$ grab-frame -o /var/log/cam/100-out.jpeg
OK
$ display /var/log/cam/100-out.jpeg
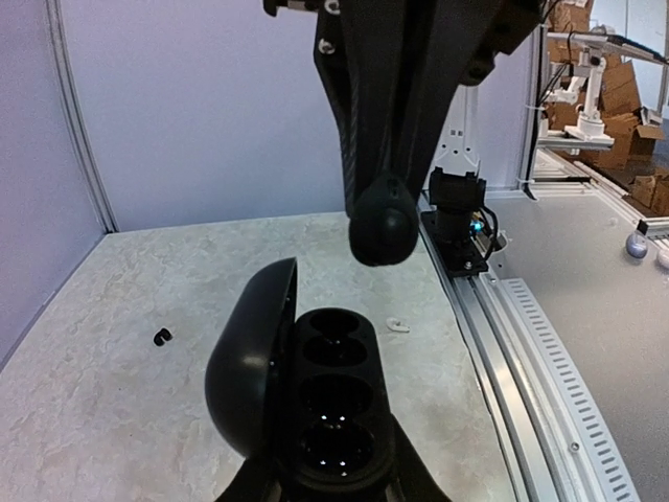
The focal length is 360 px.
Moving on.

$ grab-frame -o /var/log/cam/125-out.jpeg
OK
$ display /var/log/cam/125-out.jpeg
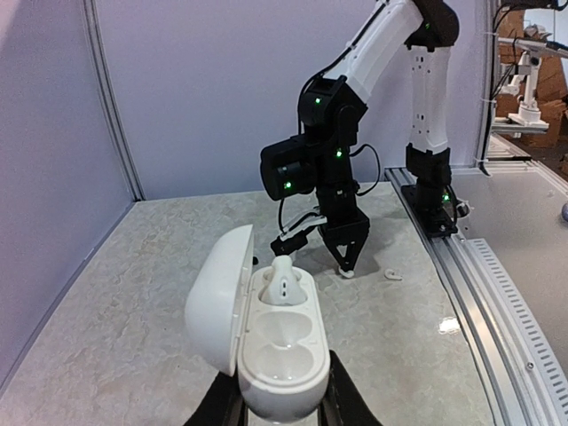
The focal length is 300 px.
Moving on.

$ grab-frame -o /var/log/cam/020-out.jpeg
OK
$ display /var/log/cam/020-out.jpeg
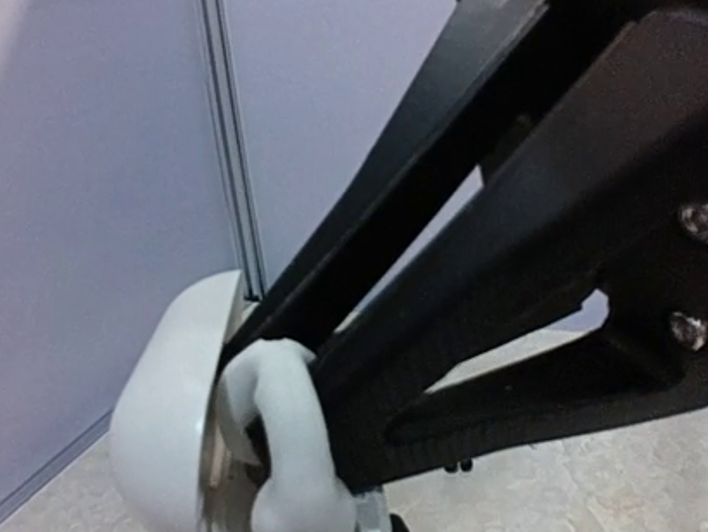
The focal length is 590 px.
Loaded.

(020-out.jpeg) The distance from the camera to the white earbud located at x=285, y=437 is 0.067 metres.
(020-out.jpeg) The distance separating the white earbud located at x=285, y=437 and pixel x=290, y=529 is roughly 0.012 metres.
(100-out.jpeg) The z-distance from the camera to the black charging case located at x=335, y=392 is 0.081 metres.
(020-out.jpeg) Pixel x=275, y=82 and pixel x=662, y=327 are 0.805 metres apart.
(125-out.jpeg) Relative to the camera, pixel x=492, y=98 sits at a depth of 0.633 metres.
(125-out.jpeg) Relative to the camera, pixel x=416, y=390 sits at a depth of 0.288 metres.
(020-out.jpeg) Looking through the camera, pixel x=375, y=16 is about 0.733 metres away.
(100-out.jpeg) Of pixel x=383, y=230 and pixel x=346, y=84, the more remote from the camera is pixel x=346, y=84.
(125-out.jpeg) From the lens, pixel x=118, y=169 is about 0.787 metres away.
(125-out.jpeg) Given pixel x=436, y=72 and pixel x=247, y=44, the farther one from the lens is pixel x=247, y=44.
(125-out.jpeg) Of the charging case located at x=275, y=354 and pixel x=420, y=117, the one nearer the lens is the charging case located at x=275, y=354.
